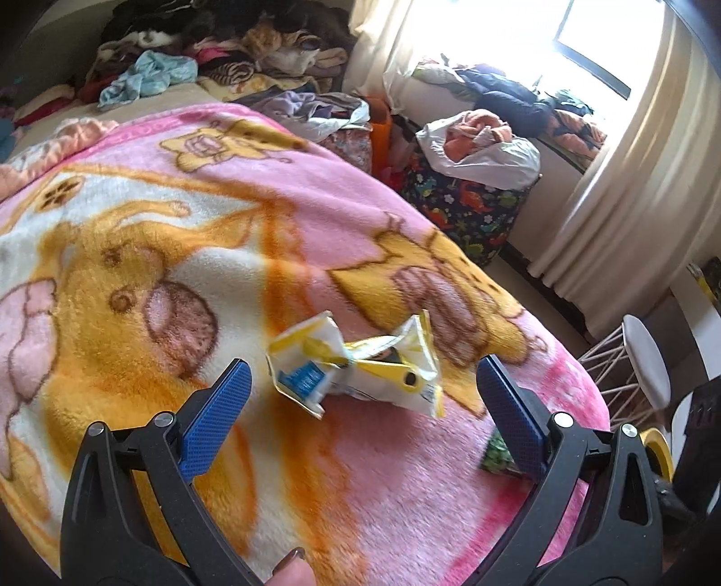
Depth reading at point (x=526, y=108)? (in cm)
89.7 centimeters
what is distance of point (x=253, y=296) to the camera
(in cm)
17.3 centimeters
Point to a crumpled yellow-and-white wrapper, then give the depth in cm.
(x=355, y=369), 13.6 centimeters
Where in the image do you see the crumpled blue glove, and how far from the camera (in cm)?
Not in frame
